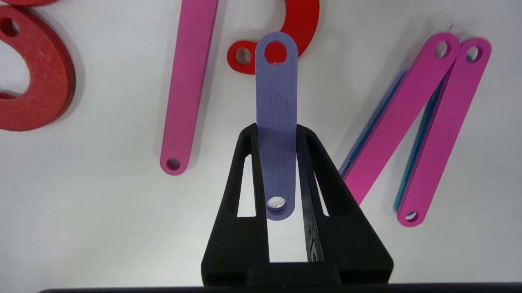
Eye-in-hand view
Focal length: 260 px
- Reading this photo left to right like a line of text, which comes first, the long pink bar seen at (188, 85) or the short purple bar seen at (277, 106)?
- The long pink bar
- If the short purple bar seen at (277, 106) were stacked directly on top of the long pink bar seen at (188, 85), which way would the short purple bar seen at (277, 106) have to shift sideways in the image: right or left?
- Left
